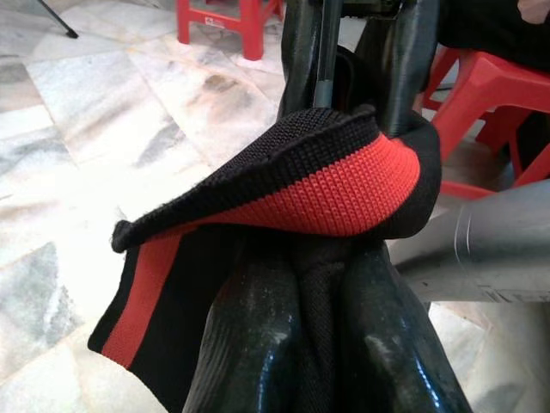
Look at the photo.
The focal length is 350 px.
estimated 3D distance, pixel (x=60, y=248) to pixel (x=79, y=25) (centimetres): 87
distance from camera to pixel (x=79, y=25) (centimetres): 122
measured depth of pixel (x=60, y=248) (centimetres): 80
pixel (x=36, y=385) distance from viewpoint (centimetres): 65
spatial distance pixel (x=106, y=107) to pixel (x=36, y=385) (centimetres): 74
